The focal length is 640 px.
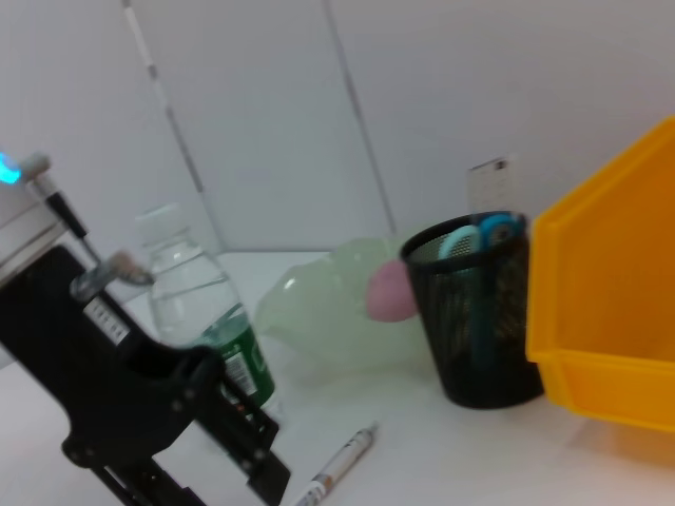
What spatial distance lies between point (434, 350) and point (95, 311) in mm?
215

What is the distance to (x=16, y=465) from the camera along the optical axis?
54.8cm

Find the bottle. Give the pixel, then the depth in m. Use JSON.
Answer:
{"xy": [195, 306], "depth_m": 0.419}

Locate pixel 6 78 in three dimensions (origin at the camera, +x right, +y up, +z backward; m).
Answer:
(-0.441, 0.230, -0.842)

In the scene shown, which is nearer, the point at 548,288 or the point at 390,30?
the point at 548,288

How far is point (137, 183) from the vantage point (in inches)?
37.84

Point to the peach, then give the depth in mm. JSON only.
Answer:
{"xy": [387, 291], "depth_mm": 538}

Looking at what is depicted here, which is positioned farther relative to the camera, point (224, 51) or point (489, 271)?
point (224, 51)

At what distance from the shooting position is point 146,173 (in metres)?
0.969

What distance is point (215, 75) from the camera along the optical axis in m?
0.868

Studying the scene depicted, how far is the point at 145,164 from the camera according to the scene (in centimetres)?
96.8

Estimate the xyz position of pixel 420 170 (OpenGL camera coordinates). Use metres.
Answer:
(0.081, 0.090, -0.683)

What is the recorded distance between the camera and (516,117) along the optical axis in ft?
1.892

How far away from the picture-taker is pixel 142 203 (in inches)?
38.11

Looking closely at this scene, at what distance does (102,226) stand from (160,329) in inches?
21.99

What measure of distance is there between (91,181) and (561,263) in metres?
0.762

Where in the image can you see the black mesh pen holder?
[479, 317]

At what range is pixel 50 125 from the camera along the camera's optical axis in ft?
2.885

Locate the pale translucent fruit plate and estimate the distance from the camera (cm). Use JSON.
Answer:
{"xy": [317, 310], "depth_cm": 59.2}

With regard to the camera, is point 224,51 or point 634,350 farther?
point 224,51

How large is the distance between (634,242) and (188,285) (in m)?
0.278
